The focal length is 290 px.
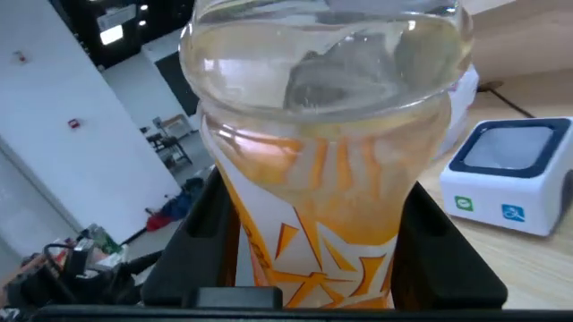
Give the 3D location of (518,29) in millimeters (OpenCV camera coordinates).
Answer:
(428, -241, 526)

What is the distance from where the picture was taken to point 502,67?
58.6 cm

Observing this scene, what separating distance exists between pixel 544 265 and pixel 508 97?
0.362 m

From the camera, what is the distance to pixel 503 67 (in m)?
0.585

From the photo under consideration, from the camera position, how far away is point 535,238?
280 millimetres

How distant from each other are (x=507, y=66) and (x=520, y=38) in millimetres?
61

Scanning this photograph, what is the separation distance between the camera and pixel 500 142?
0.318m

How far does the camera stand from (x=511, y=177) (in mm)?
275

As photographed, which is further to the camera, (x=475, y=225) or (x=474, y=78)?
(x=474, y=78)

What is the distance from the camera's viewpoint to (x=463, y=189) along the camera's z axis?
31.4cm

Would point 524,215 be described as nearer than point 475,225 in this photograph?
Yes

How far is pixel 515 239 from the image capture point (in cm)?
28.9

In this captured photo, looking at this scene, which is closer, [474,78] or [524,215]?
[524,215]

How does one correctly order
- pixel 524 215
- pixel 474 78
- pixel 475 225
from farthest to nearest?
pixel 474 78 → pixel 475 225 → pixel 524 215

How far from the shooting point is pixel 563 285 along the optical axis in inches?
9.46

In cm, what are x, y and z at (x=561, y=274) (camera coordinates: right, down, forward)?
(23.6, 9.5, 24.7)

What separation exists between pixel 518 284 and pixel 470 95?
0.289m

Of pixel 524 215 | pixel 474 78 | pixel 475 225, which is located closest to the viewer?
pixel 524 215

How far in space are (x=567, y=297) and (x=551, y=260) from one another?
3.5cm

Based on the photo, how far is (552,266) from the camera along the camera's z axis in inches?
10.02

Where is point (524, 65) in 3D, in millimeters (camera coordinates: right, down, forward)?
(458, -185, 552)

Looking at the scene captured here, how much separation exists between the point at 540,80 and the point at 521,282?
0.424 m

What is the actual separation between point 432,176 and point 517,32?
346 millimetres
